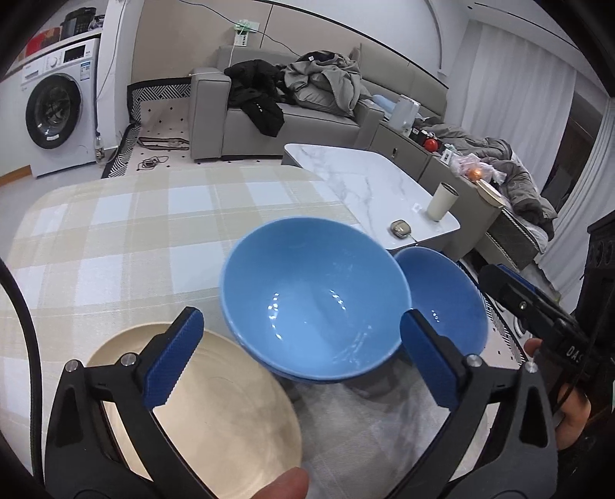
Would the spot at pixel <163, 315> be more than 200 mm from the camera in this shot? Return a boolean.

True

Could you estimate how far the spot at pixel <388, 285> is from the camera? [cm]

28.6 cm.

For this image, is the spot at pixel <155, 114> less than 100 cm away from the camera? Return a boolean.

False

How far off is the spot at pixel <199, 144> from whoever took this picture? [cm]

160.4 cm.

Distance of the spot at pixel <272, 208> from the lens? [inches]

21.1 in.

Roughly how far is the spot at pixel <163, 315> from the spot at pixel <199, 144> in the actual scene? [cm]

166.2 cm.

